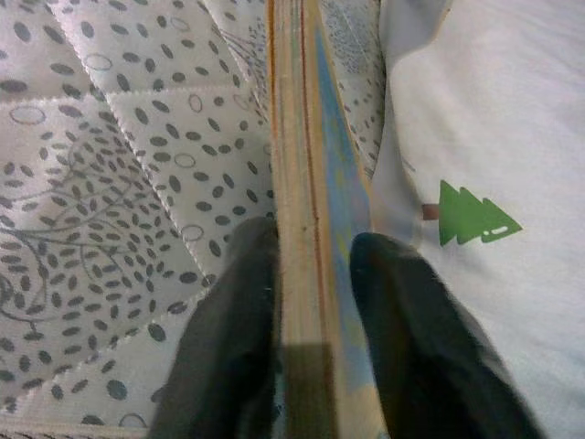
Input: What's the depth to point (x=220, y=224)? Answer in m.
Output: Maybe 0.183 metres.
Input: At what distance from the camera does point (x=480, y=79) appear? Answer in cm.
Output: Estimated at 26.1 centimetres.
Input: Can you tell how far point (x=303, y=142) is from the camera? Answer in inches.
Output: Somewhere near 3.6 inches.
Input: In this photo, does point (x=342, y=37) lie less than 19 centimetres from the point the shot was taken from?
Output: No
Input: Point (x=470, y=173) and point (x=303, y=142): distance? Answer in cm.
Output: Just about 17.3 centimetres.
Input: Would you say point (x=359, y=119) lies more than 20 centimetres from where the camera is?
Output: Yes
